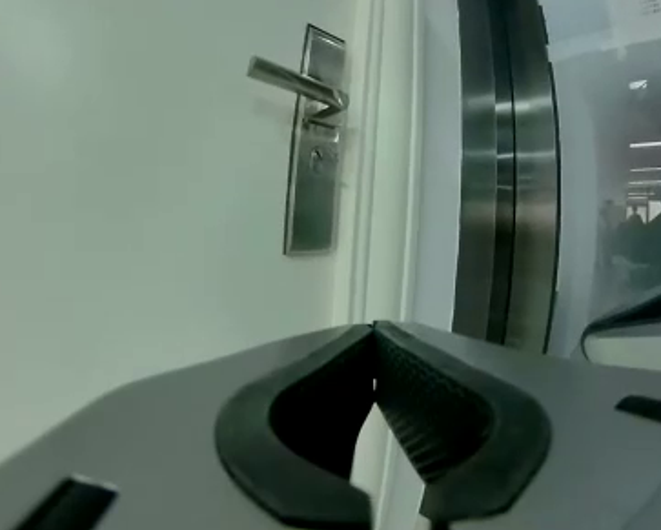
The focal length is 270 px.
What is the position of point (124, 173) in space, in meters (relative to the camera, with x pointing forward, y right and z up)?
(0.244, -0.215, 0.081)

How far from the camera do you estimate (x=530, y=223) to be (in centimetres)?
52.3

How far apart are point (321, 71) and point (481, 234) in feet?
1.438

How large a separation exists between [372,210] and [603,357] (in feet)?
1.055

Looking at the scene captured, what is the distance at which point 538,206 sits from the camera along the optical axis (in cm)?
50.3

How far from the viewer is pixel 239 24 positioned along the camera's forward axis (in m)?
0.257

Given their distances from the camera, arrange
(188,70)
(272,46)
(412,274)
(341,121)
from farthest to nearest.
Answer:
1. (412,274)
2. (341,121)
3. (272,46)
4. (188,70)

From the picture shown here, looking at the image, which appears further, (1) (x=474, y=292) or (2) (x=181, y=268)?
(1) (x=474, y=292)

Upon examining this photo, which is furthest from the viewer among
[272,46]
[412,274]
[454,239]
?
[454,239]

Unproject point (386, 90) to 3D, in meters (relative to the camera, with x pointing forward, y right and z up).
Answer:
(0.358, 0.083, 0.267)

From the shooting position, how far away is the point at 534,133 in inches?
18.62

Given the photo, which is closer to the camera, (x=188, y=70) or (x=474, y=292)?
(x=188, y=70)

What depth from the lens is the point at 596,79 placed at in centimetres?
33.4

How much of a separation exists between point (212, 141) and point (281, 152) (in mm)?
88

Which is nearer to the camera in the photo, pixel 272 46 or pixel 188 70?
pixel 188 70

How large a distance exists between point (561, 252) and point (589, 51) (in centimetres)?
47.2

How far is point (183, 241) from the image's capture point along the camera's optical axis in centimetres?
29.4

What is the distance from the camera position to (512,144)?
0.508 metres

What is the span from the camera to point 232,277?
33.3cm

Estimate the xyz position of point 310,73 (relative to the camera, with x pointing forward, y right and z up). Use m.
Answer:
(0.320, -0.035, 0.260)

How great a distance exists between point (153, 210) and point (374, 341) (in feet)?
0.892

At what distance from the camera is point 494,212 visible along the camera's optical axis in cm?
48.9

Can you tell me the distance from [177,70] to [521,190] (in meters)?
0.683
